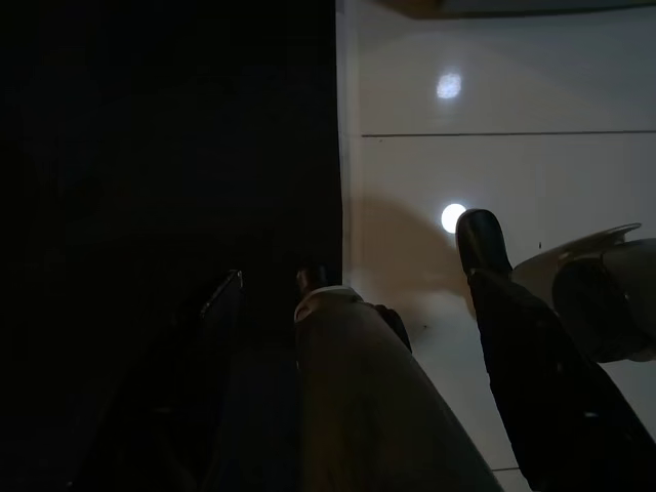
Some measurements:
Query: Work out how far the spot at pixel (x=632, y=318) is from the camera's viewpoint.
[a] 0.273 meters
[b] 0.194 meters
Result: a
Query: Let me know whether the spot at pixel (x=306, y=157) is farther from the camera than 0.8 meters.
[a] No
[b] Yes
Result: a
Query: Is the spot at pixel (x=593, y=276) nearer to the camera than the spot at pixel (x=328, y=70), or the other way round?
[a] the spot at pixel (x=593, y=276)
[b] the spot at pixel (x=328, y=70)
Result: a
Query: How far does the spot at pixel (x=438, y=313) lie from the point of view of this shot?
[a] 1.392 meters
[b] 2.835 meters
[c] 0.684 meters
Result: c
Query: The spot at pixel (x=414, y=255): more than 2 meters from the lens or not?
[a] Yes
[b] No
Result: b
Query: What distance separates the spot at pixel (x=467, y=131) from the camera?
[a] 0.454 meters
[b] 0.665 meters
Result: b
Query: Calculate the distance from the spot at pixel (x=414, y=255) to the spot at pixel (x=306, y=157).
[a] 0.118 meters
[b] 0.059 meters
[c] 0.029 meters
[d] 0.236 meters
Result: d
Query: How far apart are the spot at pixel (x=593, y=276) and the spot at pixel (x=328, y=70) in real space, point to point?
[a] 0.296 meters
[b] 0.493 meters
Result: b
